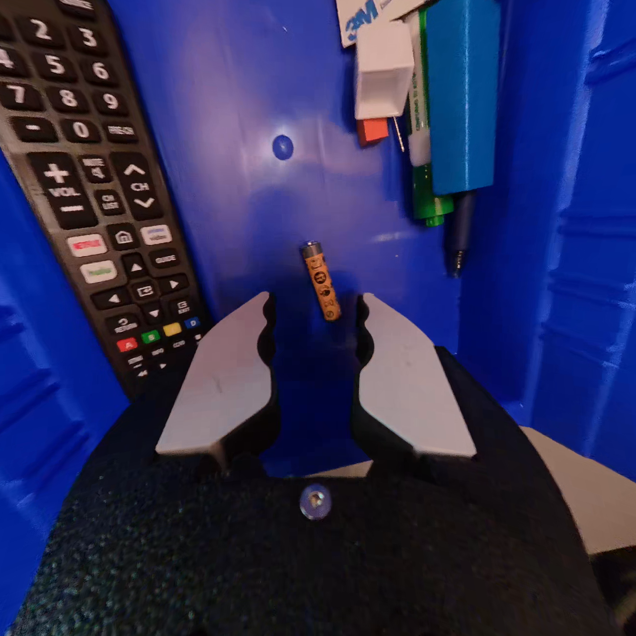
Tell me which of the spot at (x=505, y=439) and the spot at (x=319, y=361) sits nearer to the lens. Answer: The spot at (x=505, y=439)
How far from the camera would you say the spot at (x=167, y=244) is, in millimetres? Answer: Approximately 117 mm
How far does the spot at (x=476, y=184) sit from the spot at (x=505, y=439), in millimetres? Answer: Approximately 96 mm
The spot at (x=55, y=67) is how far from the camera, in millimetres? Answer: Approximately 86 mm
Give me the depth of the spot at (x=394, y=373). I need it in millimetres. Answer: Approximately 81 mm
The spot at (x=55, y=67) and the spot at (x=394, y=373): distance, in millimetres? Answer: Approximately 146 mm
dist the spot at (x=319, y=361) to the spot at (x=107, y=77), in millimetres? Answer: Approximately 152 mm
